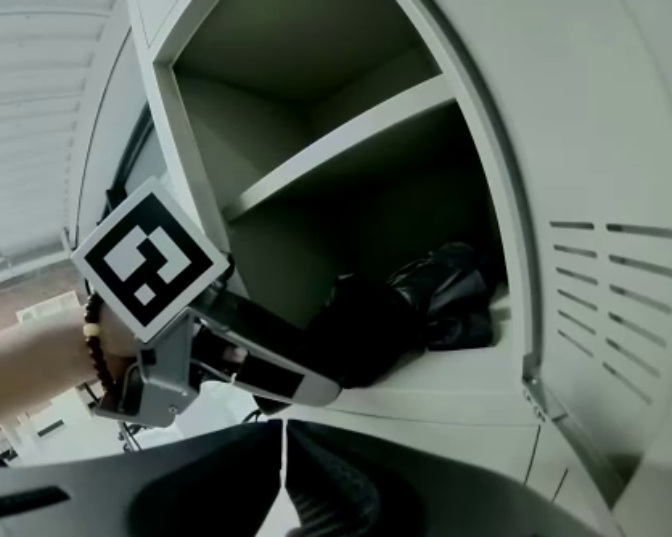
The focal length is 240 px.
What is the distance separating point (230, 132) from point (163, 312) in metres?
0.339

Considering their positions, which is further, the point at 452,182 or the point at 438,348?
the point at 452,182

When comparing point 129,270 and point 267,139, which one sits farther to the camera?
point 267,139

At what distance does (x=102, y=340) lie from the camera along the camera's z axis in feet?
0.347

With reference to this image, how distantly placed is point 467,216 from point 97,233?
55.3 cm

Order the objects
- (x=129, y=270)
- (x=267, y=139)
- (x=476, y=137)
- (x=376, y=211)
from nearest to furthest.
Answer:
(x=129, y=270)
(x=476, y=137)
(x=267, y=139)
(x=376, y=211)

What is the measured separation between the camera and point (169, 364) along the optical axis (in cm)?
10.5

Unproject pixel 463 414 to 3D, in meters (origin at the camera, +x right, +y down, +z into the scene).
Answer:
(0.097, 0.100, 0.153)

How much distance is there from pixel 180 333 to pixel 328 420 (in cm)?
18.0

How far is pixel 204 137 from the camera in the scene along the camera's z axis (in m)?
0.288

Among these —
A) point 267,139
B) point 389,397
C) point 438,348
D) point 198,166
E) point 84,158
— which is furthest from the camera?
point 84,158

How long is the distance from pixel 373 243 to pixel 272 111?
1.180ft

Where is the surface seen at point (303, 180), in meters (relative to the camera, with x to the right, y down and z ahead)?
(-0.033, -0.094, 0.256)

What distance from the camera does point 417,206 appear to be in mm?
521

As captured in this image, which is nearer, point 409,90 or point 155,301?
point 155,301

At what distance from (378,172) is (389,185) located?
6.61 inches

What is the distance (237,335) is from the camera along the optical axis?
5.06 inches

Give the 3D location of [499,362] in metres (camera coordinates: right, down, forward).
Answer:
(0.129, 0.068, 0.169)

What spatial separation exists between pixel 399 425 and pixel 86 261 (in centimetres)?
24.8

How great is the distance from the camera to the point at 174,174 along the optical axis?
23.6 cm

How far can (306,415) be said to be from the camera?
0.759ft

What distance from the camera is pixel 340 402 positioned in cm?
20.6

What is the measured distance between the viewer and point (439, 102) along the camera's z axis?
16.3cm
